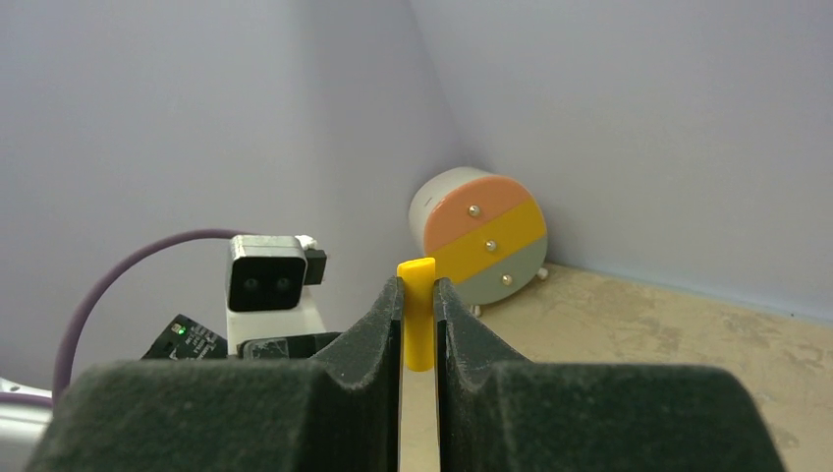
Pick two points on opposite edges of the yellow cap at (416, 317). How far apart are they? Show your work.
Physical size: about 3.9 cm
Edge pixels: (416, 260), (416, 371)
Size in pixels = 371 - 260 = 111 px
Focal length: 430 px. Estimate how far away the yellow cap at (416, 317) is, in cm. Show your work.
Distance from the camera = focal length * physical size / size in pixels = 430 * 3.9 / 111 = 15.1 cm
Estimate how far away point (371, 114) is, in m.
0.823
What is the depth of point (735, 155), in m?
0.537
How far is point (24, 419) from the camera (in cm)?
31.1
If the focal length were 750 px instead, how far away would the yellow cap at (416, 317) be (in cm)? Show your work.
Distance from the camera = focal length * physical size / size in pixels = 750 * 3.9 / 111 = 26.4 cm
